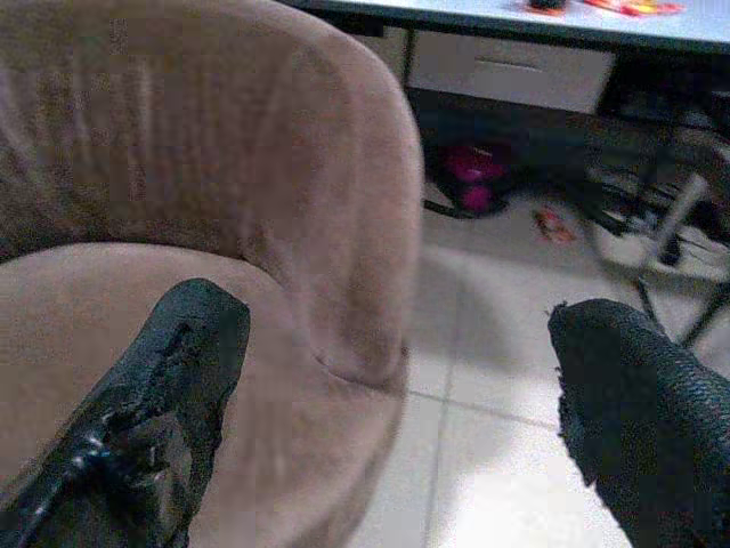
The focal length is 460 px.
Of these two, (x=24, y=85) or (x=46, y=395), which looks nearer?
(x=46, y=395)

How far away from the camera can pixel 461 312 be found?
115.6 cm

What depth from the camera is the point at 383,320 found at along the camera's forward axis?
0.48 m

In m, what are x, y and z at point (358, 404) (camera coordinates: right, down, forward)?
(-0.008, 0.159, 0.538)

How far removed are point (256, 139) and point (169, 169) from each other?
0.16 m

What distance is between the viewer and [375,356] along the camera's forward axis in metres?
0.52

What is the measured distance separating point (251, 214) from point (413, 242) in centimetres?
28.6

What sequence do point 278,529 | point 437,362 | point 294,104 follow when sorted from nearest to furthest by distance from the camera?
point 278,529
point 294,104
point 437,362

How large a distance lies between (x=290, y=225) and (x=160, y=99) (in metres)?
0.28

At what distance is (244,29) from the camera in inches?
24.49

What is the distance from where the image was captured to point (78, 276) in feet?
2.17

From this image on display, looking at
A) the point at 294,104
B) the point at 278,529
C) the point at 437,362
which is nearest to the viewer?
the point at 278,529

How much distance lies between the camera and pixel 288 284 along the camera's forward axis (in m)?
0.62

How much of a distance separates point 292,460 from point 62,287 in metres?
0.42

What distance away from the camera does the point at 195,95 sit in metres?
0.64

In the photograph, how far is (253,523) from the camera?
433 millimetres

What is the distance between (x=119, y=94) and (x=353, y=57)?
0.35 metres

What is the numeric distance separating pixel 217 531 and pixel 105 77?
609 millimetres

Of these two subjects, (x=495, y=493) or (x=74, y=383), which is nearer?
(x=74, y=383)

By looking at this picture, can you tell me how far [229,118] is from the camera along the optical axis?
632 mm

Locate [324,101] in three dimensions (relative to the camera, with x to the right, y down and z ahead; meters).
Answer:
(-0.050, -0.200, 0.551)

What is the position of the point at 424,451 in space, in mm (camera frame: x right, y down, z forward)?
(112, 348, 877)

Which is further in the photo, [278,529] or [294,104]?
[294,104]
